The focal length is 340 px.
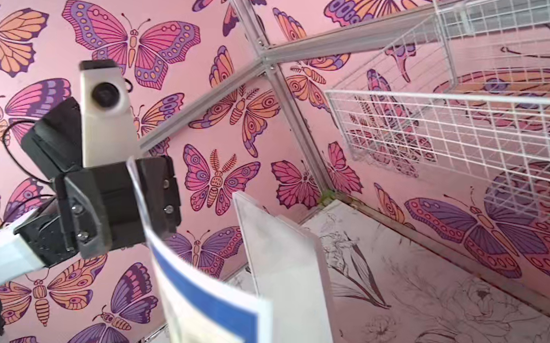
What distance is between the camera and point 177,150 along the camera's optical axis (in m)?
0.835

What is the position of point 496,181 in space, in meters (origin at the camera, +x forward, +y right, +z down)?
(0.511, 0.294, 0.014)

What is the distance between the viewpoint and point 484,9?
34.9cm

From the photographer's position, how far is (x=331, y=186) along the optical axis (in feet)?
3.295

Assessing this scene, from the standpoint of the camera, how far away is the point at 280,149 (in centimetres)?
95.4

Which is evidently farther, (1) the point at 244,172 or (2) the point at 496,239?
(1) the point at 244,172

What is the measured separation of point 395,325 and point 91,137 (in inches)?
21.39

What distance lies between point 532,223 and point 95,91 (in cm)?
54.8

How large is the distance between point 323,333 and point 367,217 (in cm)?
45.8

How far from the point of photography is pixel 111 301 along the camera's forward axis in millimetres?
838

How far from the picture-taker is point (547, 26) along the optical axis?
35.7 centimetres

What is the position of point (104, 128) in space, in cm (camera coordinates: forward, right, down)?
(25.7, -13.9, -3.2)

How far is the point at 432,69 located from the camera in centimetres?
49.4

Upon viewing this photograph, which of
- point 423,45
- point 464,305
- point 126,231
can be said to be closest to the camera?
point 126,231

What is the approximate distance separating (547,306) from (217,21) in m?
0.783

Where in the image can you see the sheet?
(206, 300)

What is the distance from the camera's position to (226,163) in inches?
35.31

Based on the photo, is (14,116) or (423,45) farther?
(14,116)
